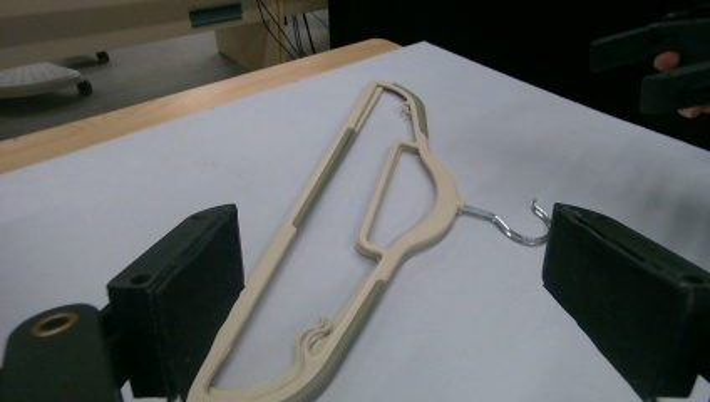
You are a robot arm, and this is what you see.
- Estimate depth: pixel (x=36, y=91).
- 55.8 inches
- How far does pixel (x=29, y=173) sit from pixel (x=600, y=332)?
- 16.2 inches
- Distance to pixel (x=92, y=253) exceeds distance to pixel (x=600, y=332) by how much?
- 7.1 inches
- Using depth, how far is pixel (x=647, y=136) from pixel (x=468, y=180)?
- 10.7 inches
